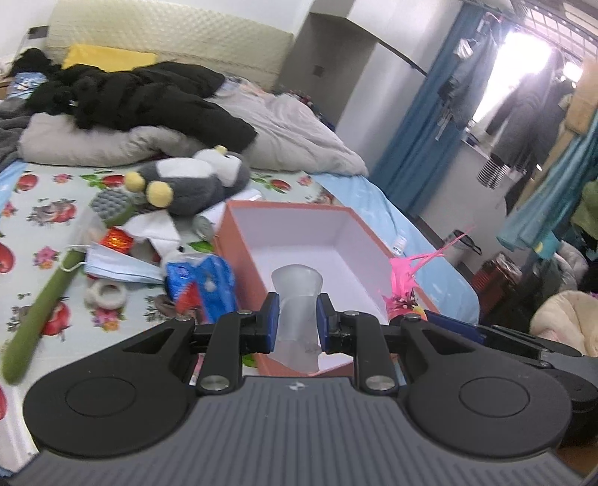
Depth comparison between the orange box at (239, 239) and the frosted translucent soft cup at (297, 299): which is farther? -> the orange box
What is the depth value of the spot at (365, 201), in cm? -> approximately 103.1 centimetres
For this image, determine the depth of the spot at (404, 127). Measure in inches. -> approximately 96.3 inches
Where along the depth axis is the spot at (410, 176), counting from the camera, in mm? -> approximately 2435 millimetres
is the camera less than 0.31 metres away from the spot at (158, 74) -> no
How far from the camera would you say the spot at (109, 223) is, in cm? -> approximately 45.3 centimetres
